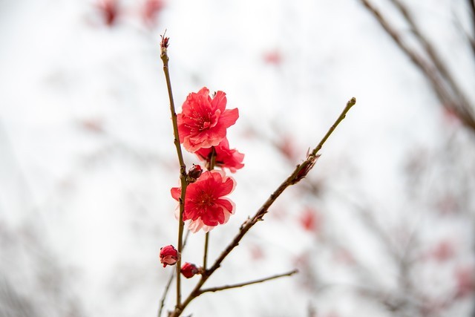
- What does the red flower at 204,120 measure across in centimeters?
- Approximately 4.2 cm.
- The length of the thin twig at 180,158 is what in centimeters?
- Approximately 14.5 cm.
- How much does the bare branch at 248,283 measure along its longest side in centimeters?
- Approximately 6.1 cm.
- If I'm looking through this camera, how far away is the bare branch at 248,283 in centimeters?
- Approximately 28.0 cm.
